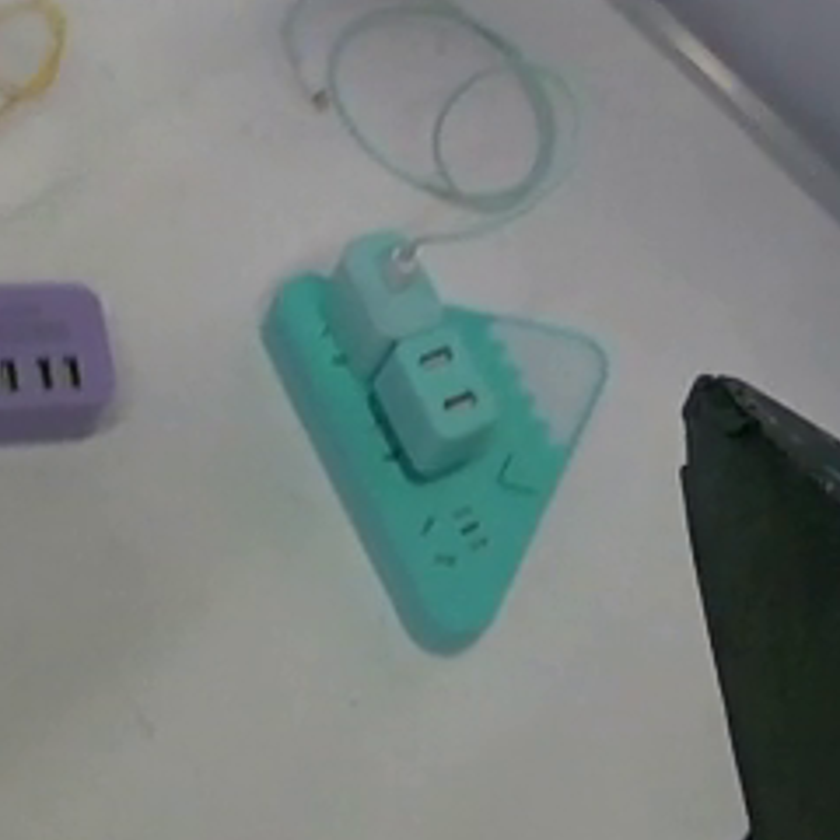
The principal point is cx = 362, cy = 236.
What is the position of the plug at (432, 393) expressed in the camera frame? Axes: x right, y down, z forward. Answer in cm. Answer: (2.4, 5.4, 47.5)
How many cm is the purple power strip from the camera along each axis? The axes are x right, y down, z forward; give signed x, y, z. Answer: (-11.8, 4.0, 47.5)
